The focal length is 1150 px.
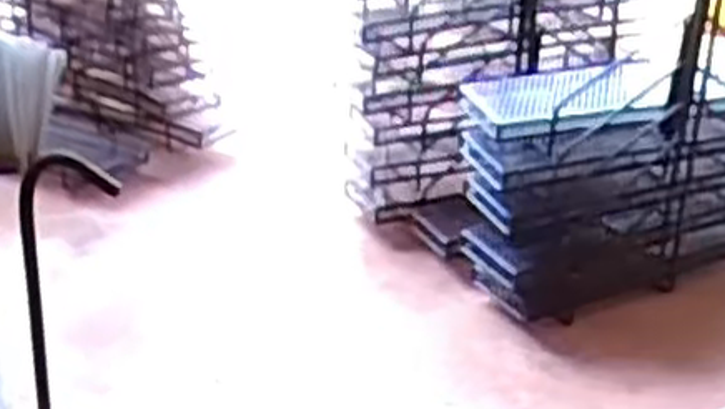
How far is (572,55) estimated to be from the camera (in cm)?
208.9

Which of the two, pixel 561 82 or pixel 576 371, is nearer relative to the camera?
pixel 576 371

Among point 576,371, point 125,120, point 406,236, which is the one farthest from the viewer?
point 125,120

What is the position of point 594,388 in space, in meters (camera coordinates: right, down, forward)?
(0.328, 0.260, 1.651)

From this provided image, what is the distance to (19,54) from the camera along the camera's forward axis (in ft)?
3.320

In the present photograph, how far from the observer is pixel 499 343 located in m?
1.735

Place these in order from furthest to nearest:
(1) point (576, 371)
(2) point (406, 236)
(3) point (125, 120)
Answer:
(3) point (125, 120), (2) point (406, 236), (1) point (576, 371)

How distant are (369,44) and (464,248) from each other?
1.189ft

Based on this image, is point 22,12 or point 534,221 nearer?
point 534,221

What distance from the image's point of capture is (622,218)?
1799 millimetres

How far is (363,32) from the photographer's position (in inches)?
72.37

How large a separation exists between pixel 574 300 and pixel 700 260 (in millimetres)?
240

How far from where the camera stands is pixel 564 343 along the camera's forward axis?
1739mm

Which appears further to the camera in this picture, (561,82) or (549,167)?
(561,82)

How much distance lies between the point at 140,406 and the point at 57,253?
0.386 meters

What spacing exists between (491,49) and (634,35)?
38.8 centimetres

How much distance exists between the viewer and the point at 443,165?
6.169 ft

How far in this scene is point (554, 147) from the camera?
1.719 meters

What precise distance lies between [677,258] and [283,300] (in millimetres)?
631

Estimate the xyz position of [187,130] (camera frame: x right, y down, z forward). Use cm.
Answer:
(-32.3, -13.6, 211.3)

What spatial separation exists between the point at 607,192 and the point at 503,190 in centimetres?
17.9

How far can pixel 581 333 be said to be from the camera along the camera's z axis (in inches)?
69.17

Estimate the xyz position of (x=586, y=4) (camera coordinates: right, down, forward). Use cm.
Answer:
(38.8, -34.8, 201.2)
